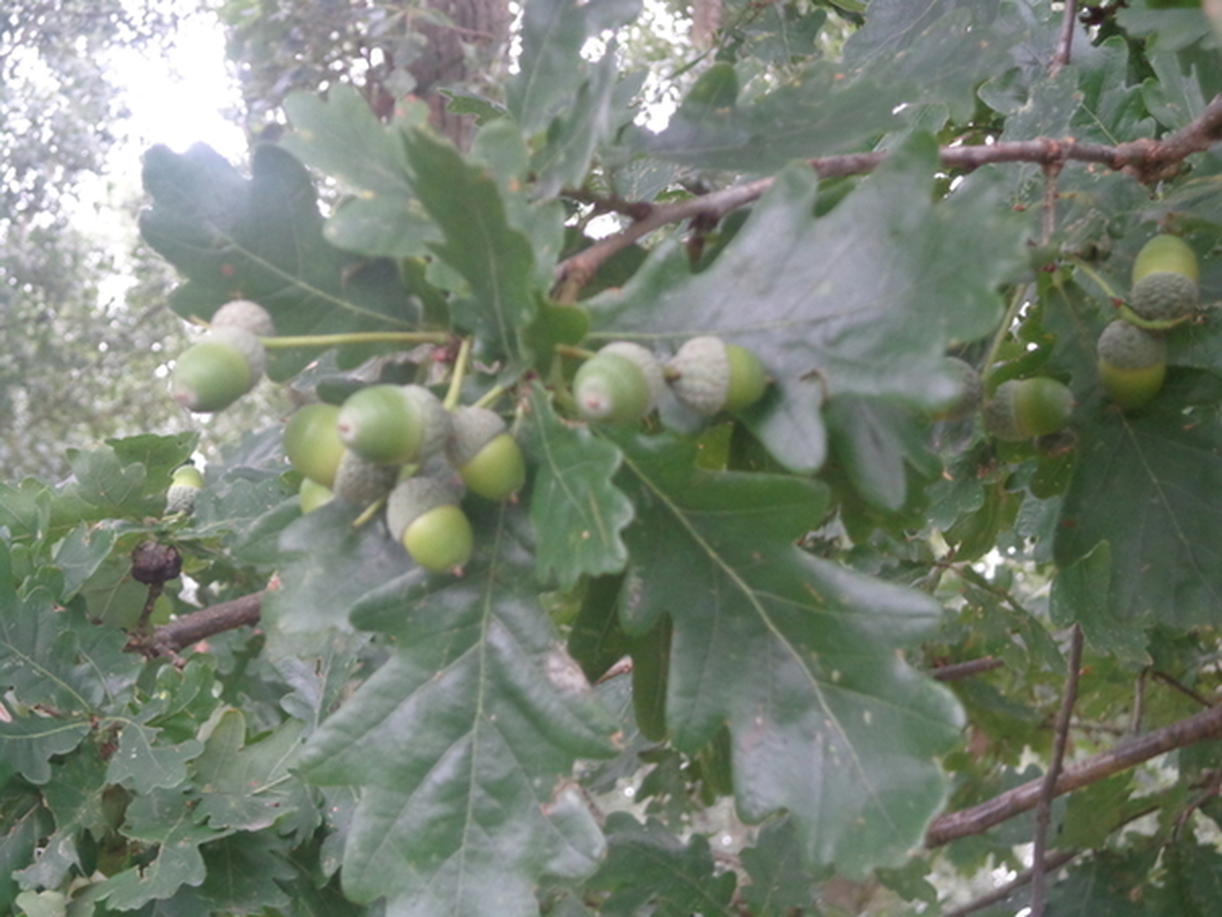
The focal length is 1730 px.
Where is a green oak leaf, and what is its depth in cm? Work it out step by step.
Position in the image: (785, 655)
Opposite edges: (642, 439), (911, 846)
Apparent span = √((911 - 642)² + (846 - 439)²) = 488 px
Physical span ≈ 10.2 cm
Distance from the camera = focal length × physical span / apparent span = 1730 × 10.2 / 488 = 36.2 cm
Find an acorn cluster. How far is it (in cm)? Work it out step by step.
Position in the image: (406, 463)
Opposite edges: (286, 428), (514, 494)
Apparent span = √((514 - 286)² + (494 - 428)²) = 237 px
Physical span ≈ 4.8 cm
Distance from the camera = focal length × physical span / apparent span = 1730 × 4.8 / 237 = 35.0 cm
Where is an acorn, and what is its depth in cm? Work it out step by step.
Position in the image: (715, 375)
Opposite edges: (667, 367), (766, 384)
Apparent span = √((766 - 667)² + (384 - 367)²) = 100 px
Physical span ≈ 2.1 cm
Distance from the camera = focal length × physical span / apparent span = 1730 × 2.1 / 100 = 36.3 cm
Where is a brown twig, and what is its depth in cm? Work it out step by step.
Position in the image: (200, 626)
Opposite edges: (129, 651), (265, 594)
Apparent span = √((265 - 129)² + (651 - 594)²) = 147 px
Physical span ≈ 5.3 cm
Distance from the camera = focal length × physical span / apparent span = 1730 × 5.3 / 147 = 62.4 cm
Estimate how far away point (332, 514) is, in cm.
37.6
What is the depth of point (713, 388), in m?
0.350
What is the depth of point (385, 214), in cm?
36.4
